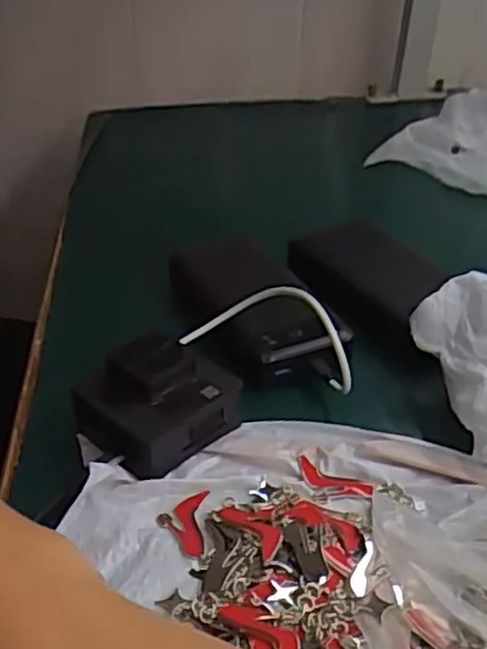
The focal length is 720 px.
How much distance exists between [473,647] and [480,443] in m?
0.10

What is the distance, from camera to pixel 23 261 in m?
1.12

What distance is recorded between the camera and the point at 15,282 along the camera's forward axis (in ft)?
3.71

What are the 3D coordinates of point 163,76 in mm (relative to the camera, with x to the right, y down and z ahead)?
(-114, -318, 1055)

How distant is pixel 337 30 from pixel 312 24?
0.118 feet

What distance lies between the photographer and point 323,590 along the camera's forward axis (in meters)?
0.33

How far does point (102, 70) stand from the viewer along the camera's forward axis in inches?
43.45

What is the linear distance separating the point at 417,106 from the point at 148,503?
0.67m

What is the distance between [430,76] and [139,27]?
35.3 cm

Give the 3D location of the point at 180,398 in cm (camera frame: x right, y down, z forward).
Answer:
(-3.7, 4.4, 41.0)

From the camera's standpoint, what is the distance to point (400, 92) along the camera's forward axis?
2.973 feet

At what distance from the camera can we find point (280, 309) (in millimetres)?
471

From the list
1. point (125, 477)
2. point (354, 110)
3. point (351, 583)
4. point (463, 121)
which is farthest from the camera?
point (354, 110)

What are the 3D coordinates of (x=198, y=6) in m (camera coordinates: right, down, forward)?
(-0.059, -0.357, 0.941)

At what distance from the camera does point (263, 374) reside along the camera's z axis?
1.527 feet

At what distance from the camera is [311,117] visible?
92.8cm

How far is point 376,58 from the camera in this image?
3.343 feet

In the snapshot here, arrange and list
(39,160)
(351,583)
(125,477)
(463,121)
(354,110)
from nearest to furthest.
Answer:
(351,583), (125,477), (463,121), (354,110), (39,160)

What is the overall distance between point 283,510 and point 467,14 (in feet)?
2.33

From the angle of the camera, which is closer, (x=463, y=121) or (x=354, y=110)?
(x=463, y=121)

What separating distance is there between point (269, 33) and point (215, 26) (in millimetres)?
68

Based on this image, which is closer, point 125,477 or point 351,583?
point 351,583
